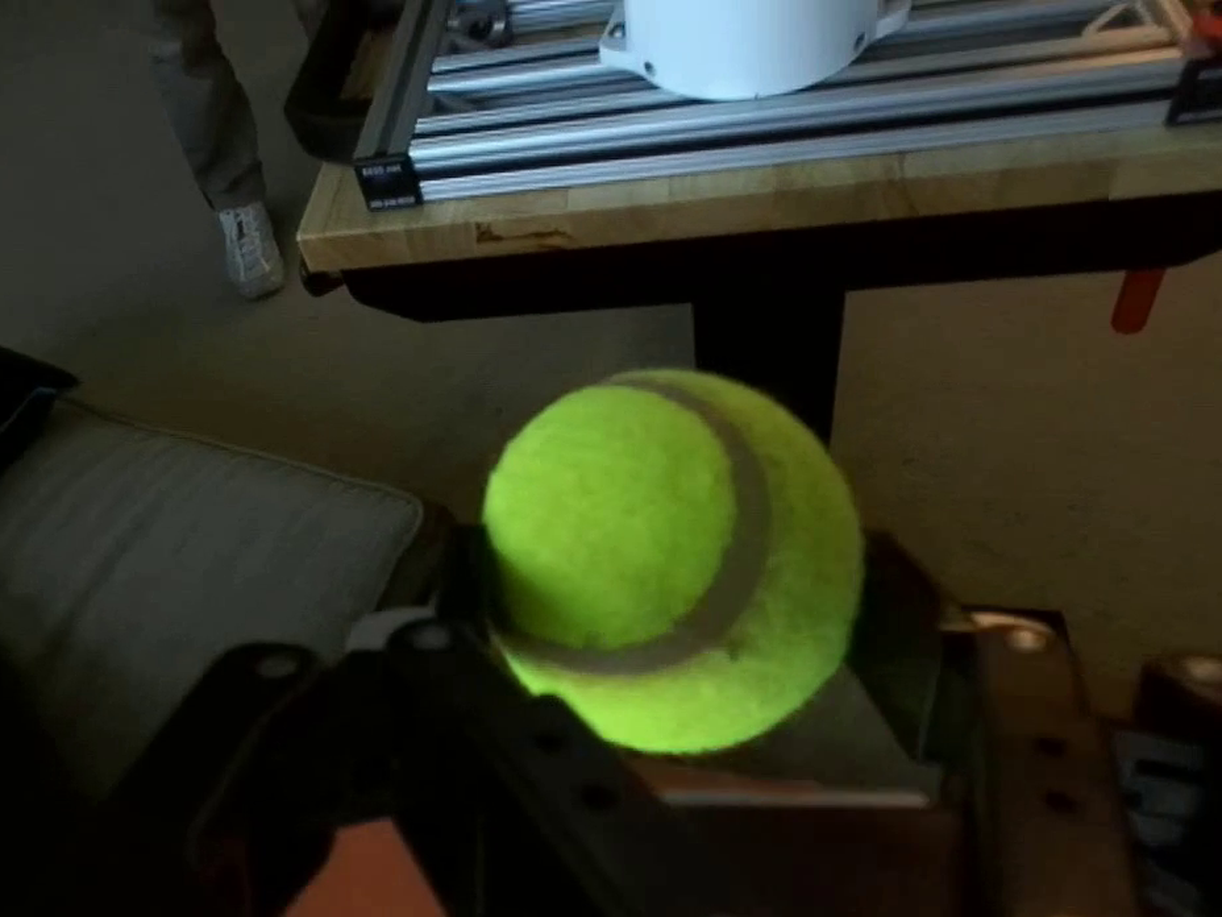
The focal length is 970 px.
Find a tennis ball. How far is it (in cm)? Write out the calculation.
Position in the image: (666, 502)
Edge pixels: (654, 370), (696, 751)
Apparent size = sqrt((696 - 654)^2 + (751 - 370)^2) = 383 px
Real size ≈ 6.1 cm
Depth = focal length * real size / apparent size = 970 * 6.1 / 383 = 15.4 cm
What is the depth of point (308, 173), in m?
2.055
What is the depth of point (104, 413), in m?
1.045
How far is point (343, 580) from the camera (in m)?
0.795
